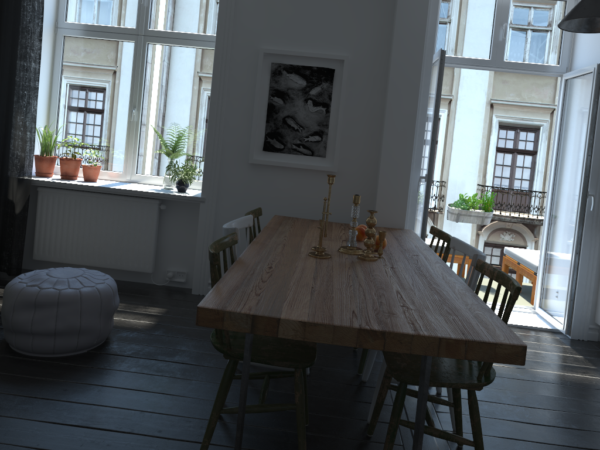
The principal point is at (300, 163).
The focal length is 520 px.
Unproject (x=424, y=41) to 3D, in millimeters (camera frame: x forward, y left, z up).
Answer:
(3722, -898, 877)

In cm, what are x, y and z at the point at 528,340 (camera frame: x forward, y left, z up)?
(377, -167, -129)

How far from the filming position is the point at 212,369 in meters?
2.78

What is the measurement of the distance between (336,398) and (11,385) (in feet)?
5.10

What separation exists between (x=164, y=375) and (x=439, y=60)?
9.17 feet

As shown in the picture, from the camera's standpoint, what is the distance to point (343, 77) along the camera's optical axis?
393 centimetres

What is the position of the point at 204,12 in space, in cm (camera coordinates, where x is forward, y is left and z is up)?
(451, 84, 132)

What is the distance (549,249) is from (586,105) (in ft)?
13.1

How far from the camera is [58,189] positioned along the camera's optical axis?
4149 millimetres

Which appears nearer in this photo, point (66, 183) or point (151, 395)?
point (151, 395)

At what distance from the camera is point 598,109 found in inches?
151

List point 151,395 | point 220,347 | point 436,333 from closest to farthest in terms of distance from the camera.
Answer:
point 436,333 < point 220,347 < point 151,395

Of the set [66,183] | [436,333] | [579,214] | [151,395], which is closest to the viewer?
[436,333]

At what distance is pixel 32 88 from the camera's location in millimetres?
3973

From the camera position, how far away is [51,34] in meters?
4.54

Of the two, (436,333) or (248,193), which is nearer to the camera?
(436,333)

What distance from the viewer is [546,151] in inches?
472

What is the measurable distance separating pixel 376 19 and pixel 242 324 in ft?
9.61

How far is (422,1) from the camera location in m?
3.71

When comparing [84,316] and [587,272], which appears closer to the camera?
[84,316]

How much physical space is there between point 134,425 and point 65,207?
7.92ft

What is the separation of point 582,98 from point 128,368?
48.0 feet

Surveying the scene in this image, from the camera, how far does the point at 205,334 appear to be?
326 centimetres
